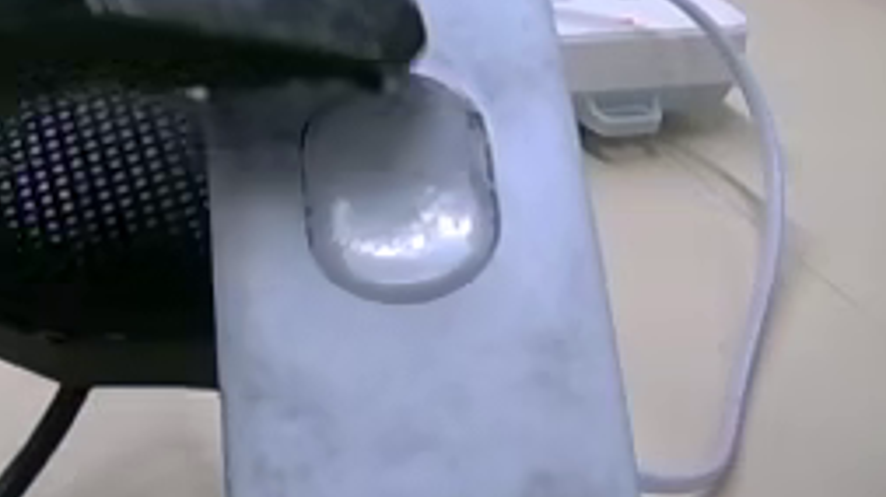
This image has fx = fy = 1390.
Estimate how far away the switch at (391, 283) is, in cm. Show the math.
Physical span ~ 2.6 cm
Edge pixels: (214, 299), (601, 265)
Span in pixels = sqrt((601 - 214)**2 + (299 - 265)**2) = 388 px
Depth = focal length * physical span / span in pixels = 1390 * 2.6 / 388 = 9.3 cm
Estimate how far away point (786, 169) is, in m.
0.40
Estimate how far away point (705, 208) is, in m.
0.38
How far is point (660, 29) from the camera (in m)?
0.38
